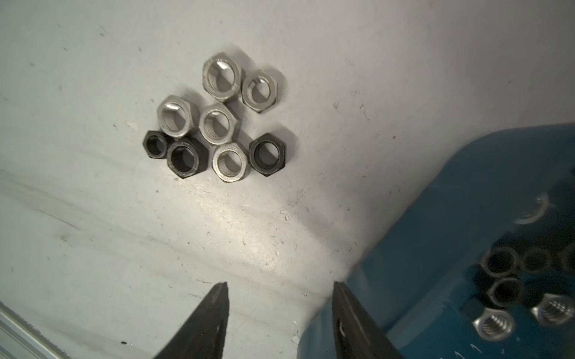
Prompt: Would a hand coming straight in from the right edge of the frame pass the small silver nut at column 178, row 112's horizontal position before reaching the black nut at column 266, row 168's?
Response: no

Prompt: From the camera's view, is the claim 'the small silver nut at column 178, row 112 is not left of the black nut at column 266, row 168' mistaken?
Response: yes

